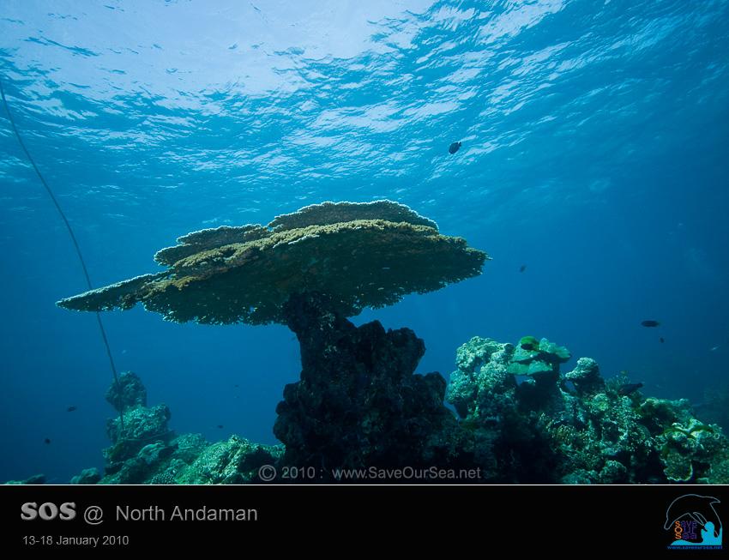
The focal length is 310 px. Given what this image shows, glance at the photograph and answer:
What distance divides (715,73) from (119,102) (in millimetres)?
39848

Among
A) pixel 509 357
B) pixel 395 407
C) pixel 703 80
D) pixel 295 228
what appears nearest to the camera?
pixel 395 407

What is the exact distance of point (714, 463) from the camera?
5.76 metres

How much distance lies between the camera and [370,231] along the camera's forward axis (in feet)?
17.6

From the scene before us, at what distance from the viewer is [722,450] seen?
591 cm

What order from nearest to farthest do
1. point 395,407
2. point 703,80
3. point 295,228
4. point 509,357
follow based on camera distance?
1. point 395,407
2. point 295,228
3. point 509,357
4. point 703,80

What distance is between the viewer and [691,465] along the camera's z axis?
5.80 m

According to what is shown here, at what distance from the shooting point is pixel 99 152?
20.3 m

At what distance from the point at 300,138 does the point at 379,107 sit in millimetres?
5580

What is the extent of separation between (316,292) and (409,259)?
2.09 meters

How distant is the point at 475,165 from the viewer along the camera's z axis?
29375 mm

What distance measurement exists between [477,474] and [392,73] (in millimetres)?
19116

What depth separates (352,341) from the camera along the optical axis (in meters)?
5.88

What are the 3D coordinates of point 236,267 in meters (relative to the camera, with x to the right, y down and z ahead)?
(-2.25, -0.21, 5.52)

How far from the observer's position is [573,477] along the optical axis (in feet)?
17.1

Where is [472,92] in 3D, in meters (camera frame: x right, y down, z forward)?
(6.78, -11.84, 19.83)

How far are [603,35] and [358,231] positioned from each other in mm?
22216

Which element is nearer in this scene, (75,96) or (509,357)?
(509,357)

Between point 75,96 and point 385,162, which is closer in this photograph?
point 75,96

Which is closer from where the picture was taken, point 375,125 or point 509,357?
point 509,357

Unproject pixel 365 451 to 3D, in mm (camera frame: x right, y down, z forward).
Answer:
(20, 2652, 4863)

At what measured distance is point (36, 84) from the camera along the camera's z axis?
1524 centimetres

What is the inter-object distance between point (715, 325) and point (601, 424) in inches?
3663
